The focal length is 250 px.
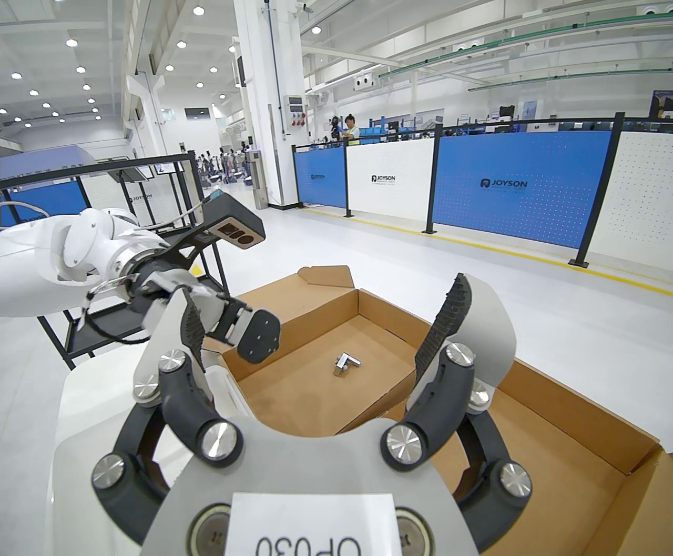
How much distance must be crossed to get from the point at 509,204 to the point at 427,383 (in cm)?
283.6

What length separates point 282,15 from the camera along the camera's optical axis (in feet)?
9.803

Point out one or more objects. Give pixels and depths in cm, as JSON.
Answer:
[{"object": "small metal bracket", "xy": [345, 363], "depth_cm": 44.2}]

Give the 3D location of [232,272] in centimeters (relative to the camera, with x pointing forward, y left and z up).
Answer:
(243.8, 78.9, 2.6)

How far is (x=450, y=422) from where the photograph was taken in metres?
0.064

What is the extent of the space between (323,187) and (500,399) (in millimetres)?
3699

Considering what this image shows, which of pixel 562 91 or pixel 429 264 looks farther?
pixel 562 91

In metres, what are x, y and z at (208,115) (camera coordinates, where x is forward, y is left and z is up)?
(4.949, 2.075, 3.168)

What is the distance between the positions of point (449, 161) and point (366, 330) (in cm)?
258.0

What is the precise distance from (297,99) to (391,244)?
2.548 metres

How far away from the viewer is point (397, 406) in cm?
31.2

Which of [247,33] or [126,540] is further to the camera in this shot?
[247,33]

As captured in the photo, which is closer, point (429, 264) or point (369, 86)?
point (429, 264)

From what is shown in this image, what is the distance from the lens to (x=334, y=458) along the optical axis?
0.060 metres

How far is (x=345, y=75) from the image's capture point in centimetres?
492.9

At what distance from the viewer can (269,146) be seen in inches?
148.15

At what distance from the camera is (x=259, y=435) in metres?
0.066

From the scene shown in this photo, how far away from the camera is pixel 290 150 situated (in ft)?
12.638
